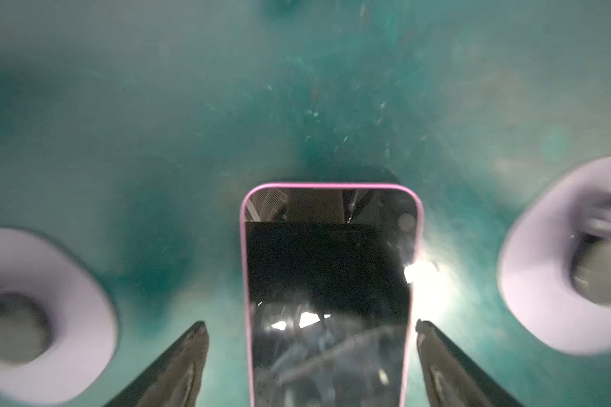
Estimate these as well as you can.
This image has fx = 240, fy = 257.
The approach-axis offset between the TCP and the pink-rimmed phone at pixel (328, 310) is 0.013 meters.
